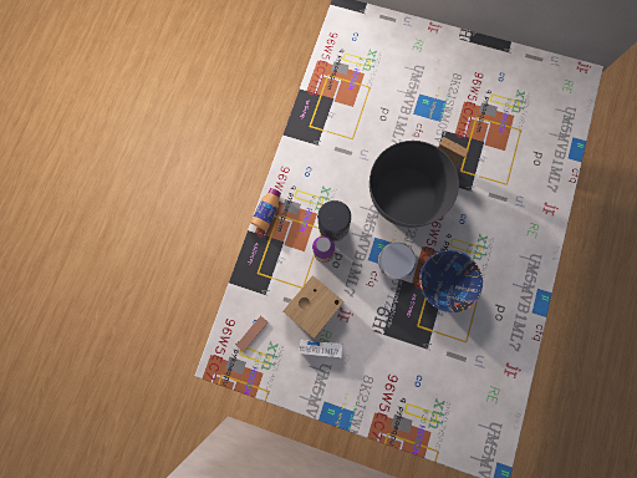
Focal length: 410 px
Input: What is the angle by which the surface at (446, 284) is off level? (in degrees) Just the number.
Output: 0
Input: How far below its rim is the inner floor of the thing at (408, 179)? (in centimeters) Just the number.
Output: 10
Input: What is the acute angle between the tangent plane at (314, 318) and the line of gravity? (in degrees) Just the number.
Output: 90
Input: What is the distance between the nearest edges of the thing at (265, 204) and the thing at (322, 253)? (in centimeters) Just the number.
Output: 12
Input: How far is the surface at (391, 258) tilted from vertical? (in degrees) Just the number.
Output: 90
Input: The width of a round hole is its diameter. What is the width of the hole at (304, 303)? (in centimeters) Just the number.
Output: 3
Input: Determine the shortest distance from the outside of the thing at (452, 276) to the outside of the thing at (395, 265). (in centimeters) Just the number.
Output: 2
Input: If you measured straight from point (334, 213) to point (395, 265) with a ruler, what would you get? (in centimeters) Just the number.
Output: 19
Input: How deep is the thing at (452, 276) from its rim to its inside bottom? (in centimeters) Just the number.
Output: 7
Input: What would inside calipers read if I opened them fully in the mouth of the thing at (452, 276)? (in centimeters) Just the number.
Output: 13
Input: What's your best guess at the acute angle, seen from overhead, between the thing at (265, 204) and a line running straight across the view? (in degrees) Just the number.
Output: 66
